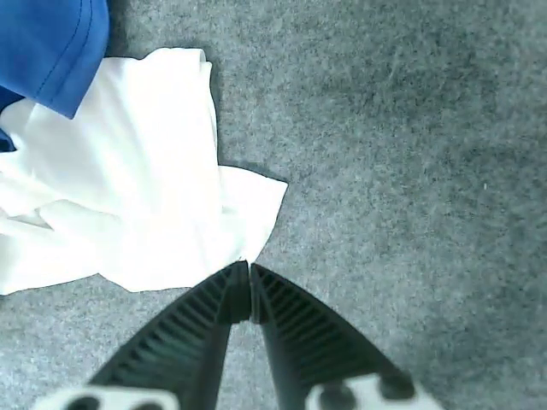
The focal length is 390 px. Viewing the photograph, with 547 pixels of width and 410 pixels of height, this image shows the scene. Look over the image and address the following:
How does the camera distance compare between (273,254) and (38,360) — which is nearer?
(273,254)

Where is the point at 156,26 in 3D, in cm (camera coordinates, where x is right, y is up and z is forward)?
(-6.4, 9.9, 21.3)

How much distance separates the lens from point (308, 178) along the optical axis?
0.736ft

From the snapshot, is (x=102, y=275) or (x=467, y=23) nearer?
(x=467, y=23)

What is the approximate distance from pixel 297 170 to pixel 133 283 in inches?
4.70

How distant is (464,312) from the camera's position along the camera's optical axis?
0.765 ft

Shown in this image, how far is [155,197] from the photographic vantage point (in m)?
0.21

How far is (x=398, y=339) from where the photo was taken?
239 millimetres

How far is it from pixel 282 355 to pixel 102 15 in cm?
17.9

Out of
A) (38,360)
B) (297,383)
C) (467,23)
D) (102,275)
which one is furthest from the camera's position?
(38,360)

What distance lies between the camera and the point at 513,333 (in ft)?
0.77

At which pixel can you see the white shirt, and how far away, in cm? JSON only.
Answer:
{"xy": [128, 205], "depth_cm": 20.5}

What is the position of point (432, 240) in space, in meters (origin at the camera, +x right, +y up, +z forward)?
(0.094, -0.020, 0.226)

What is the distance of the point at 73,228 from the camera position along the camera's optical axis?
0.629ft

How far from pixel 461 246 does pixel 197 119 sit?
167 millimetres

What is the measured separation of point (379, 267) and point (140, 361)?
17.4cm

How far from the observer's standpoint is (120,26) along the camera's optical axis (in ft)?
0.70

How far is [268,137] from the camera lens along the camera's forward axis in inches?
8.70
